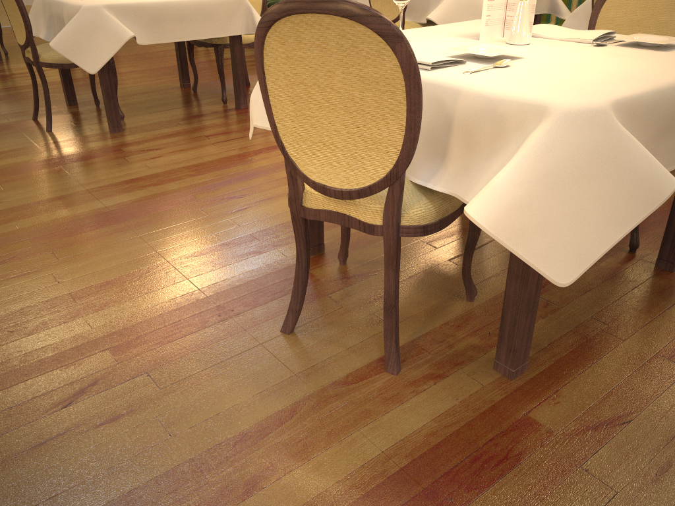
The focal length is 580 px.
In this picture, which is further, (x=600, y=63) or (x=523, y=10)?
(x=523, y=10)

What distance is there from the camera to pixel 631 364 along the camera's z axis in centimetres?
163

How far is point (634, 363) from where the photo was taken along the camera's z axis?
1.64 m

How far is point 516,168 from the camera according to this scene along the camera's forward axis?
117 cm

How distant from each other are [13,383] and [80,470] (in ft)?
1.39

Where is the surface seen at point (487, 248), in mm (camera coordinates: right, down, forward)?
(578, -17, 2253)

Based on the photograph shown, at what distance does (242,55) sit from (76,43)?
112 cm

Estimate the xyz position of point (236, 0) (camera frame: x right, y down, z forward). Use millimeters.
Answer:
(-656, -1635, 3791)

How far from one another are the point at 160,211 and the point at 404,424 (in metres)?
1.63

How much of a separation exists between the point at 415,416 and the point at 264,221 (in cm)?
128

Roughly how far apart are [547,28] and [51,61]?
2.97 m

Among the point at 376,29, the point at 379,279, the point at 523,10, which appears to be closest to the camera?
the point at 376,29

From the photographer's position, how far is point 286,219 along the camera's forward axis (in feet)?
8.23

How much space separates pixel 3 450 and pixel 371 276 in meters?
1.21

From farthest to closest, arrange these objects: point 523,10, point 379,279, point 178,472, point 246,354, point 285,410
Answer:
point 379,279 → point 523,10 → point 246,354 → point 285,410 → point 178,472

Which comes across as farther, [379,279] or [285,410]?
[379,279]

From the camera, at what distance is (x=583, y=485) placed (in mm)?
1271

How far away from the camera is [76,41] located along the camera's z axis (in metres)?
3.30

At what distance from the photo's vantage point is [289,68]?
137 cm

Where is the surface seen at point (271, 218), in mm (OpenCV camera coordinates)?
(-283, -149, 2525)

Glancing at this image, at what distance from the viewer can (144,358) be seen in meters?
1.68

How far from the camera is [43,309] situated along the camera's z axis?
6.26 ft

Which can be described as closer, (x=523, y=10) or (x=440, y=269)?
(x=523, y=10)
